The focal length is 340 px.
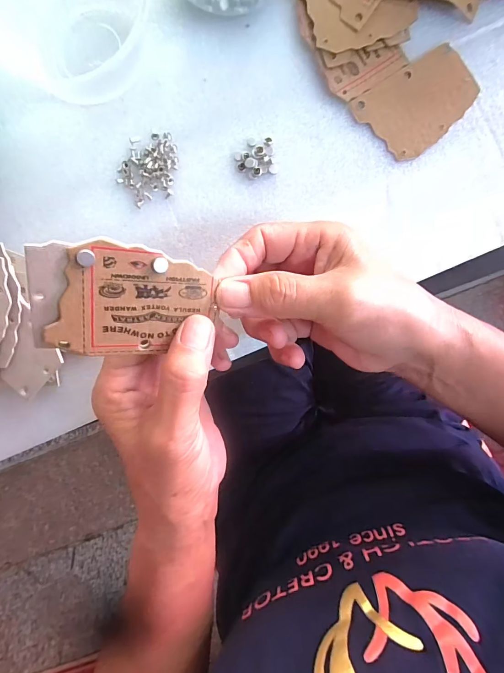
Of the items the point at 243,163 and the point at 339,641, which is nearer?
the point at 339,641

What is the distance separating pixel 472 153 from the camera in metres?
0.236

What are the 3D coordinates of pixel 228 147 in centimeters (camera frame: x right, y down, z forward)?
(-1.7, -13.6, 24.5)

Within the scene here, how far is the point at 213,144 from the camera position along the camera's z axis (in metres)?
0.246

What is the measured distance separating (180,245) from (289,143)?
0.106m

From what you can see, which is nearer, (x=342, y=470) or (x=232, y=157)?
(x=232, y=157)

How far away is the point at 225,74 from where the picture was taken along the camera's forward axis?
24.4 centimetres

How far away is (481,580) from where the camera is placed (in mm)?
182

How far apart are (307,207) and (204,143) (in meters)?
0.088

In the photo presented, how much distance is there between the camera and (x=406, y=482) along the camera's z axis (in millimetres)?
294

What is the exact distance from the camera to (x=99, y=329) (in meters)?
0.158

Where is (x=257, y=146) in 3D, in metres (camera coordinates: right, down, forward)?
(0.004, -0.134, 0.240)

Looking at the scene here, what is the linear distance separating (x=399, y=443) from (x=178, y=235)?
0.944 ft

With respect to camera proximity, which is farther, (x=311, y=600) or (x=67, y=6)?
(x=67, y=6)

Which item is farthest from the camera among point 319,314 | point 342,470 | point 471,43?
point 342,470

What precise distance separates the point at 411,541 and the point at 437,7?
14.14 inches

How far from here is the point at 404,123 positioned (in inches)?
9.26

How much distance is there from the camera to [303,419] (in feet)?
1.386

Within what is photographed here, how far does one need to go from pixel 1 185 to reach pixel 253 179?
0.189m

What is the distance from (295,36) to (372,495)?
355 millimetres

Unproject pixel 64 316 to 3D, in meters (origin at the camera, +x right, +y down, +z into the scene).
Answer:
(-0.083, -0.009, 0.149)

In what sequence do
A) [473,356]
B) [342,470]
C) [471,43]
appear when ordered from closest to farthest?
1. [473,356]
2. [471,43]
3. [342,470]

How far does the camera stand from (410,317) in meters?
0.170
